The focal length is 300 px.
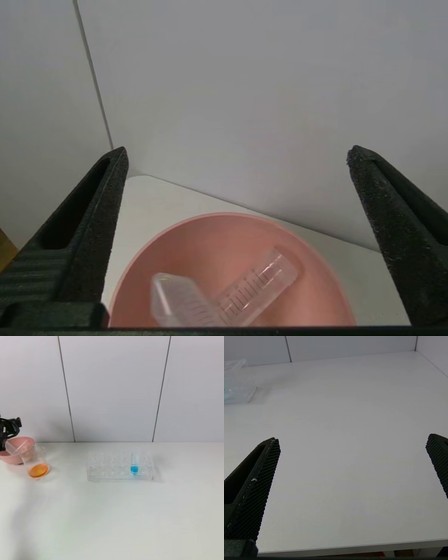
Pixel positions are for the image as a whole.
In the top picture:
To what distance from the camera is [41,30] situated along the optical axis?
10.44 inches

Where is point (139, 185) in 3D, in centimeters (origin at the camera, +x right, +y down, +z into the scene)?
(-10.1, 2.1, 35.4)

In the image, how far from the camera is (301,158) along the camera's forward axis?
0.870 feet

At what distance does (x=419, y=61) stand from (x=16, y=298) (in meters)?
0.22

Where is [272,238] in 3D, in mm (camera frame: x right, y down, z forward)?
(38, 56, 240)

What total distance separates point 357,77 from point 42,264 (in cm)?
20.6

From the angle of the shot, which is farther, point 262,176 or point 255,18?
point 262,176

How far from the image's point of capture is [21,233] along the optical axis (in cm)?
67.5

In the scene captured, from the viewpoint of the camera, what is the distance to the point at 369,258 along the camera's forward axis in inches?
11.80

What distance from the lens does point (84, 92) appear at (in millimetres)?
301

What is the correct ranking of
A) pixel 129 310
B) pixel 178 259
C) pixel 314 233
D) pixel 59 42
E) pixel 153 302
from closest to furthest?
pixel 129 310 → pixel 153 302 → pixel 178 259 → pixel 59 42 → pixel 314 233

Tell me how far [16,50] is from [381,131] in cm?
34.2

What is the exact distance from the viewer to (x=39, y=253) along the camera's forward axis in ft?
0.23

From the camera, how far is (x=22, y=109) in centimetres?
35.5

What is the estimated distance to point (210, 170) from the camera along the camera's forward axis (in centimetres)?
31.7

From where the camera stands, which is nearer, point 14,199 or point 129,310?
point 129,310

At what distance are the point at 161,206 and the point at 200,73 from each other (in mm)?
159
